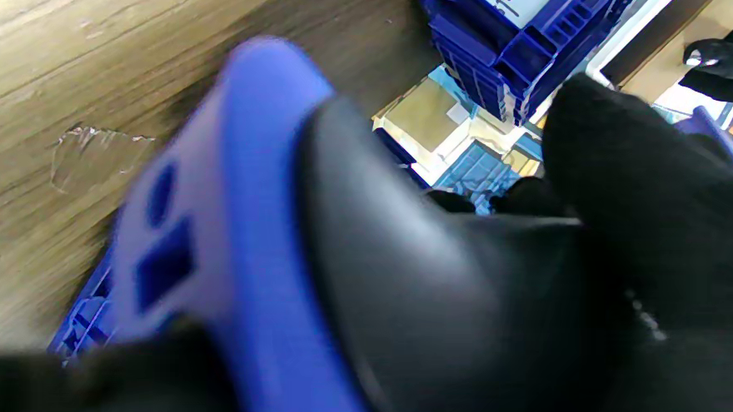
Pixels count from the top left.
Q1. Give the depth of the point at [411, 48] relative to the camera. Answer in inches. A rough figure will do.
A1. 21 inches

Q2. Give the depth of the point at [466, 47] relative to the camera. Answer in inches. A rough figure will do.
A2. 15 inches

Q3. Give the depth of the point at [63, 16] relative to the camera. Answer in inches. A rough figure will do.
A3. 8 inches

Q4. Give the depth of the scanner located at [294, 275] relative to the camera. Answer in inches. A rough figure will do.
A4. 2 inches

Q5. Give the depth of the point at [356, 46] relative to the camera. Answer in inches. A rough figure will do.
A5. 17 inches

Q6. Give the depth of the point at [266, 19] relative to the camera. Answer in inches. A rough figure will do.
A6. 12 inches

